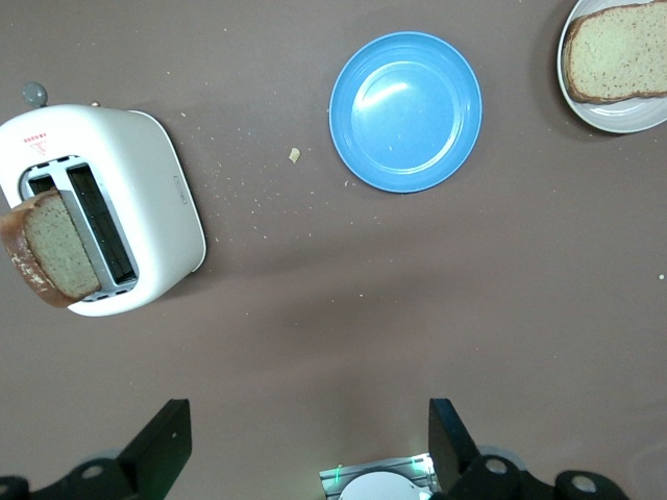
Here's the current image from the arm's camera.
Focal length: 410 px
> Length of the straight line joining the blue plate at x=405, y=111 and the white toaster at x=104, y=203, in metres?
0.386
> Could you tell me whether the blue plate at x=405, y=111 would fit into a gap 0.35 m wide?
Yes
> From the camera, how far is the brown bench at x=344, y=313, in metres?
0.620
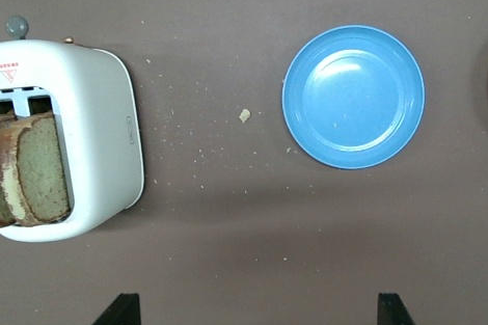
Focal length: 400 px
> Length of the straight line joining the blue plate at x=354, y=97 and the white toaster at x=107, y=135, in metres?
0.332
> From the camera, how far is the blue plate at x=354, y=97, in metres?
0.577
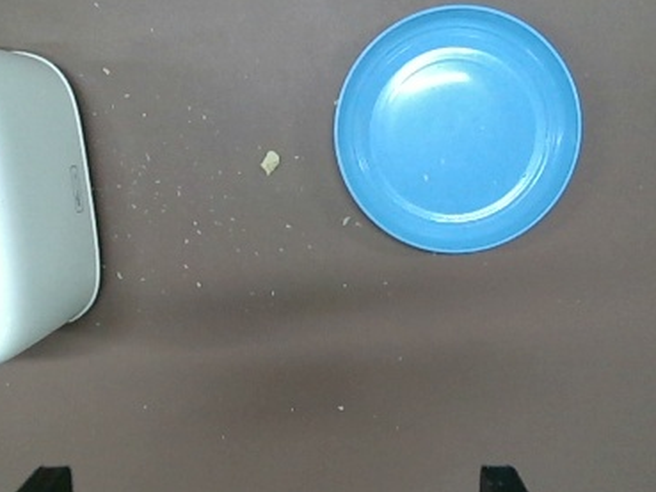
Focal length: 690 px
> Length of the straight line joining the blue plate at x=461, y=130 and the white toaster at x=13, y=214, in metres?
0.348
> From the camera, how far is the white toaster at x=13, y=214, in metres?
0.450
